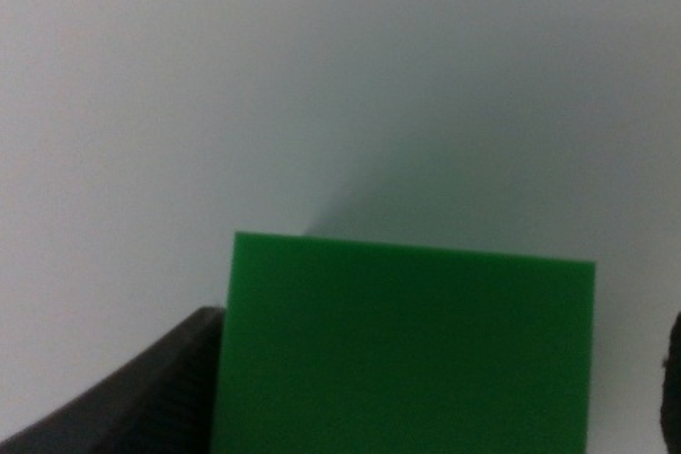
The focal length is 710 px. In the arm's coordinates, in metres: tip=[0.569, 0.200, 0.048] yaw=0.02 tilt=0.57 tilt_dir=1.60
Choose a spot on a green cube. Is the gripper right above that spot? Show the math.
Green cube: at (413, 344)
Spot straight below the gripper: (447, 366)
Offset right in the image ≈ -0.006 m
Offset up in the image ≈ 0.004 m
Image right, in the arm's axes = (cos(yaw), sin(yaw)) = (cos(0.02), sin(0.02)) = (1.000, 0.020)
Image up, in the arm's axes = (-sin(yaw), cos(yaw)) = (-0.020, 1.000)
Move = offset right · image right + offset up · image up = -0.006 · (1.000, 0.020) + 0.004 · (-0.020, 1.000) = (-0.006, 0.004) m
Target = tip + move = (0.569, 0.200) + (-0.006, 0.004) = (0.563, 0.204) m
Length of the move = √((-0.006)² + 0.004²) = 0.007 m
Lined up (within 0.02 m)? 0.007 < 0.02, so yes
